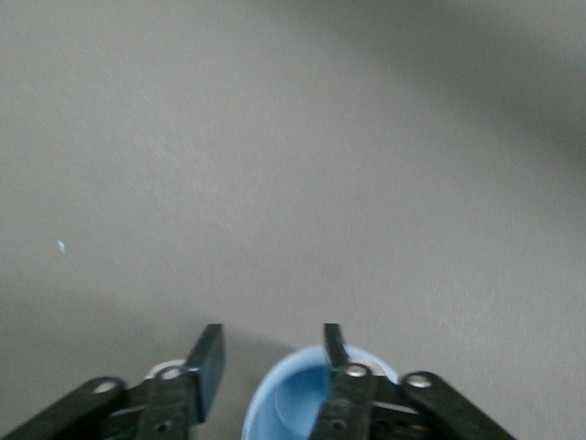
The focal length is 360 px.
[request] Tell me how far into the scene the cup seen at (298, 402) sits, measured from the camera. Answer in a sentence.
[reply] The range from the camera to the cup seen at (298, 402) is 20.4 cm.
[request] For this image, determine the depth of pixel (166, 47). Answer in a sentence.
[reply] The range from the camera to pixel (166, 47) is 30.9 cm.
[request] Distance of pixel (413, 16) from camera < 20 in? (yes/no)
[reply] Yes.
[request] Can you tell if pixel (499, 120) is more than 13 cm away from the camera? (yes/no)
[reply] Yes.
